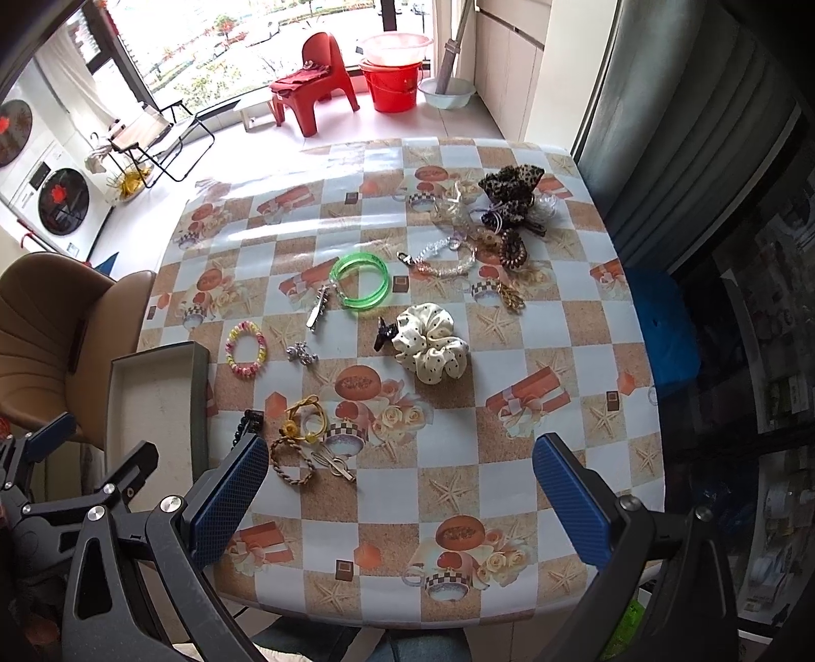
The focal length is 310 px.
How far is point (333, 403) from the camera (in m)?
0.348
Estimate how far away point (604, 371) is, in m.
0.334
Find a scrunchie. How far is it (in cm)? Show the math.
Position in the image: (426, 343)
Edges: (399, 362), (452, 332)
Size in pixels = √((452 - 399)² + (362 - 332)²) = 61 px
True size ≈ 6.8 cm
Depth = focal length · true size / size in pixels = 310 · 6.8 / 61 = 34.6 cm
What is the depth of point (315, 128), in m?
1.377
